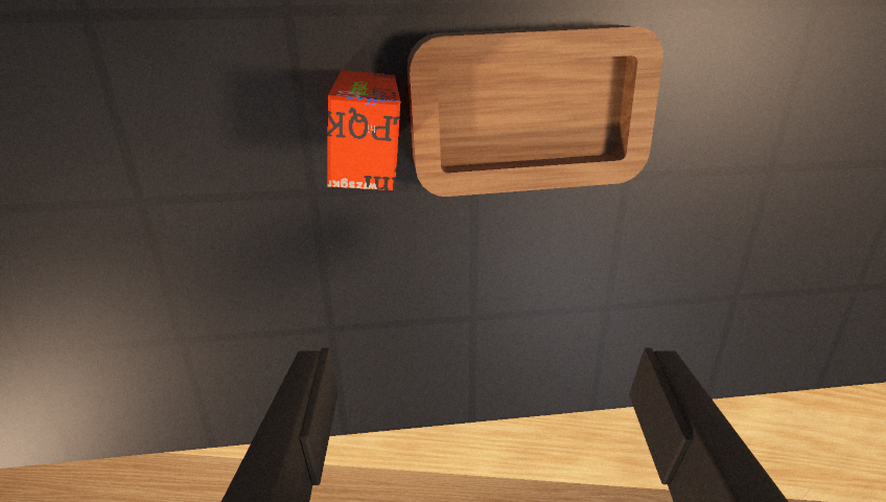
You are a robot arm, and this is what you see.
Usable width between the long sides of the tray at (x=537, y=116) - 34 mm
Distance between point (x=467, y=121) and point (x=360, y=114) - 56 mm
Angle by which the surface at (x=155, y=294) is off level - 0°
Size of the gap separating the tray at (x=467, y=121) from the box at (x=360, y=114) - 4 mm
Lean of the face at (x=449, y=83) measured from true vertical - 90°
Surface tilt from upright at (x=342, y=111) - 90°
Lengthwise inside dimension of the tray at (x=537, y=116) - 64 mm
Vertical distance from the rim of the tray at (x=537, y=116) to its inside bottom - 8 mm
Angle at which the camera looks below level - 63°
